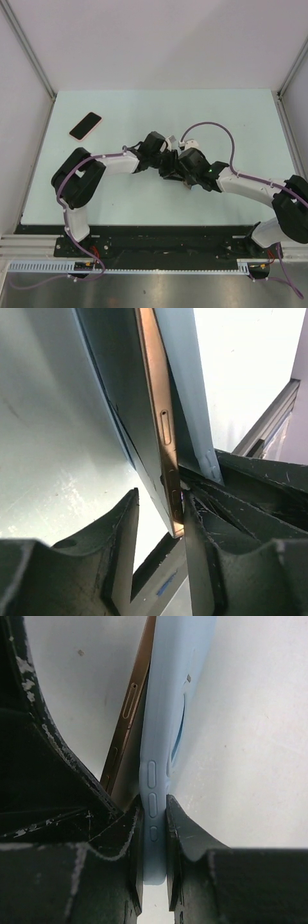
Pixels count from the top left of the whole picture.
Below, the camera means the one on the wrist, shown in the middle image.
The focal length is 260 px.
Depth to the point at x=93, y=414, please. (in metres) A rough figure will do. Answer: 0.16m or so.
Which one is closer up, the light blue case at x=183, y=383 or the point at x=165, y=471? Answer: That would be the light blue case at x=183, y=383.
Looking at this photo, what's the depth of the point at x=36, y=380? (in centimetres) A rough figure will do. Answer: I'd estimate 13cm.
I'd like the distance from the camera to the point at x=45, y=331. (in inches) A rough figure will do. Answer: I'd say 5in.
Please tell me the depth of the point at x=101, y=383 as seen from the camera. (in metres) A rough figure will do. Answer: Somewhere near 0.16m.
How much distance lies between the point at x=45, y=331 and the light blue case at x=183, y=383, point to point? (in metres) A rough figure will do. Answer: Roughly 0.08m.
